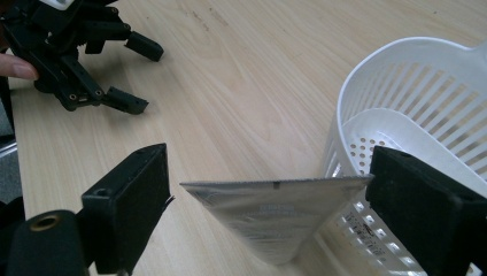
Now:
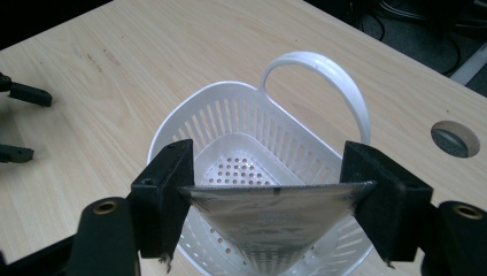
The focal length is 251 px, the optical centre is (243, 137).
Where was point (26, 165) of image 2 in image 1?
[138, 117]
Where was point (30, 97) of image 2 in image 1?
[144, 48]
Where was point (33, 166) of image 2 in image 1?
[144, 119]
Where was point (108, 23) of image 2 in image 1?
out of view
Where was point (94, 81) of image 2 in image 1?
[201, 39]
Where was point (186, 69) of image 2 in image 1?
[302, 35]
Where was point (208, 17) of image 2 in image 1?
out of view
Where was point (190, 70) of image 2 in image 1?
[306, 37]
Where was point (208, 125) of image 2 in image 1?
[366, 94]
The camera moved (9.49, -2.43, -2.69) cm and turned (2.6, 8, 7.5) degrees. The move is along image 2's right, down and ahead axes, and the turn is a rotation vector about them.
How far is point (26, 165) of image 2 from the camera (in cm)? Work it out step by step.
Match in image 1: (138, 117)
Lens distortion: small
Corrected for the turn = (138, 117) rotated by (-2.6, -8, -7.5) degrees = (93, 145)
Parallax in x = 93 − 26 = 67 px
Pixels from centre = 93 − 243 = -150 px
Depth = (focal length × move right − pixels from centre × move ahead) ÷ parallax = (251 × 9.49 − (-150) × (-2.69)) ÷ 67 = (2381.99 − 403.5) ÷ 67 = 1978.49 ÷ 67 = 29.5 cm
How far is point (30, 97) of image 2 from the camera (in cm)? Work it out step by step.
Match in image 1: (144, 48)
Lens distortion: small
Corrected for the turn = (144, 48) rotated by (-2.6, -8, -7.5) degrees = (92, 71)
Parallax in x = 92 − 30 = 62 px
Pixels from centre = 92 − 243 = -151 px
Depth = (focal length × move right − pixels from centre × move ahead) ÷ parallax = (251 × 9.49 − (-151) × (-2.69)) ÷ 62 = (2381.99 − 406.19) ÷ 62 = 1975.8 ÷ 62 = 31.9 cm
